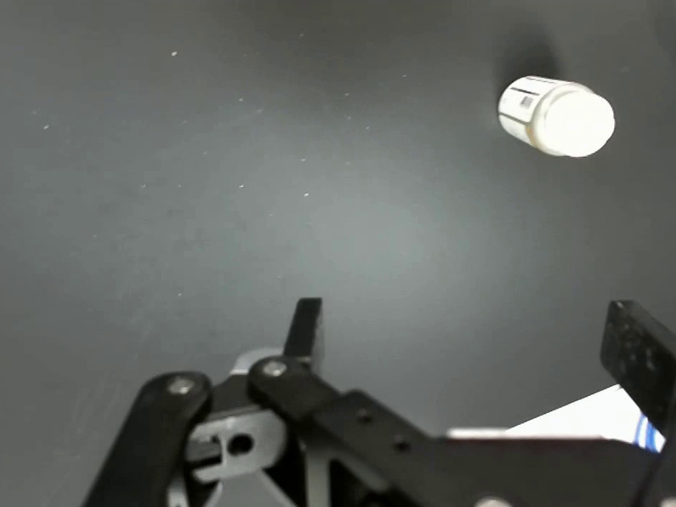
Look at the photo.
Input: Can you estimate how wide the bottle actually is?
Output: ~52mm
